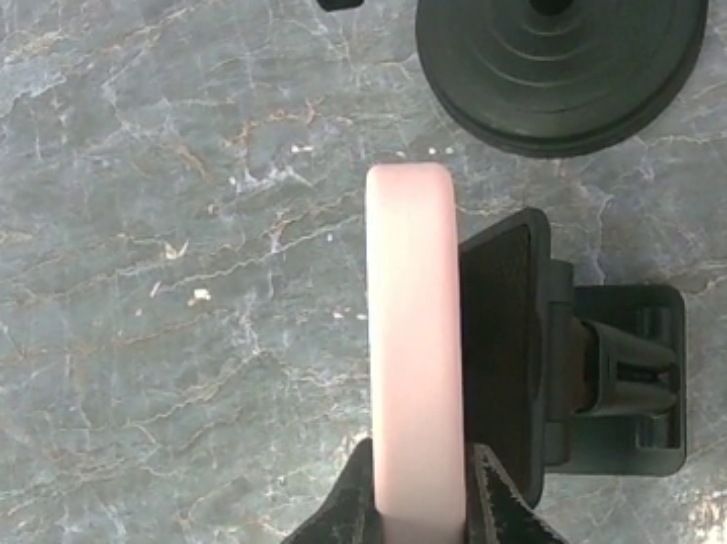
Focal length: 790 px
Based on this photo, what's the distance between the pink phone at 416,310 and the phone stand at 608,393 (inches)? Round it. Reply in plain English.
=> A straight line from the pink phone at 416,310 to the phone stand at 608,393 would be 5 in long.
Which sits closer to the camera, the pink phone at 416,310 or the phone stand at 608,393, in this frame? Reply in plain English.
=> When the pink phone at 416,310 and the phone stand at 608,393 are compared by distance to the camera, the closer is the pink phone.
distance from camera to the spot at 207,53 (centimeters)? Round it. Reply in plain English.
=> The distance between the lens and the spot at 207,53 is 37 cm.
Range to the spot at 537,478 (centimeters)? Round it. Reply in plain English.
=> From the viewpoint of this photo, the spot at 537,478 is 16 cm away.
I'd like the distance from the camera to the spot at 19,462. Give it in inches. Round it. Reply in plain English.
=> The depth of the spot at 19,462 is 15 in.
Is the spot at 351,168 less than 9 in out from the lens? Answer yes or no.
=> no
